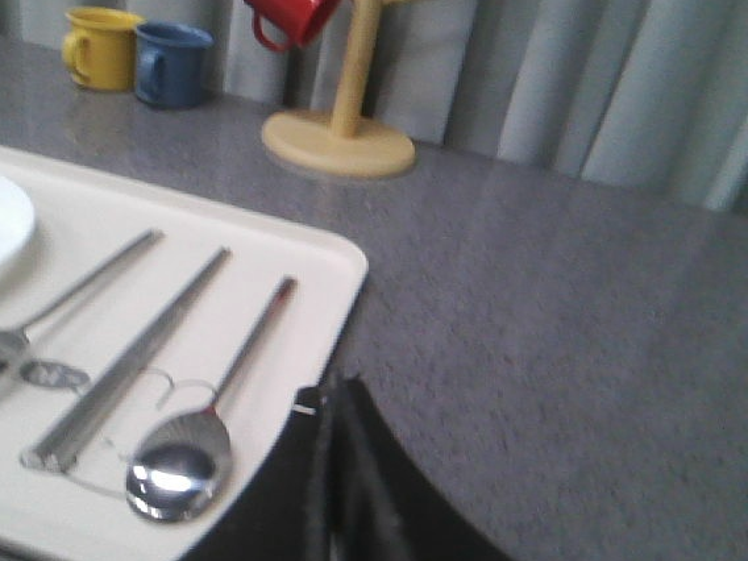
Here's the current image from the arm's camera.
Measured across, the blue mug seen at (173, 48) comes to 63 millimetres.
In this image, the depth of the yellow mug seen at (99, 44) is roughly 624 millimetres.
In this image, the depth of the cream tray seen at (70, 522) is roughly 228 millimetres.
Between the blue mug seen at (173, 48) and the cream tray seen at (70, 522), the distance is 473 millimetres.
